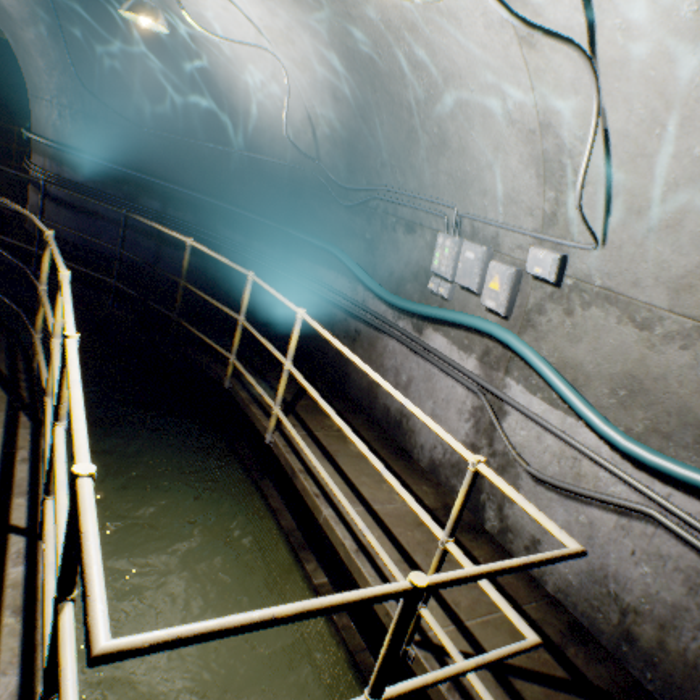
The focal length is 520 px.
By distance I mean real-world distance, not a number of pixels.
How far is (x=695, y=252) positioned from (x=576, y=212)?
0.92 m

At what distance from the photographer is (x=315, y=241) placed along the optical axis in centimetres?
682

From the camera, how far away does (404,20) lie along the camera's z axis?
13.1 feet

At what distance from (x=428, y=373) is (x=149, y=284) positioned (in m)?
5.58

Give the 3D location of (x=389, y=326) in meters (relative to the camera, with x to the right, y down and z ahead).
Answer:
(0.47, -0.25, 5.74)

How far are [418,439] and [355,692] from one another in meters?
2.38

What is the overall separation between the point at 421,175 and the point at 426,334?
159 cm

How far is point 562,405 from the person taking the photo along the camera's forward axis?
3.79 meters

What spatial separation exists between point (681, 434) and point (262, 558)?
362 centimetres

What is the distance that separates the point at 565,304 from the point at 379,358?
8.46ft

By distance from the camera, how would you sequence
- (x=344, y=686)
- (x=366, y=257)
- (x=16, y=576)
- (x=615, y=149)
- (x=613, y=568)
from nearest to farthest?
(x=16, y=576) → (x=615, y=149) → (x=613, y=568) → (x=344, y=686) → (x=366, y=257)

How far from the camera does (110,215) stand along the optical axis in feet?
29.7

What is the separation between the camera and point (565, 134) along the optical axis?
338 cm

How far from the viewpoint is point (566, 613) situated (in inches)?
139

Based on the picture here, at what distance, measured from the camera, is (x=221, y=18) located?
609 centimetres

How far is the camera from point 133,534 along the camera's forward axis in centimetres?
472

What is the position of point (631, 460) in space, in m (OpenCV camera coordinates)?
(1.91, 0.75, 3.27)

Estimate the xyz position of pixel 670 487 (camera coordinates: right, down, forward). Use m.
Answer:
(2.03, 0.87, 3.03)

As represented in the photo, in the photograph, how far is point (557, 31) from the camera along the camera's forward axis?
9.65ft

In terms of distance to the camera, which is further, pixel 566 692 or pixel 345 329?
pixel 345 329

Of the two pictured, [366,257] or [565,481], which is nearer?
[565,481]

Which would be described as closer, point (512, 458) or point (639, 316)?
point (639, 316)

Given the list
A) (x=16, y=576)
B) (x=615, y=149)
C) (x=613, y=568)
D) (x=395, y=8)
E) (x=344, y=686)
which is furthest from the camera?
(x=395, y=8)
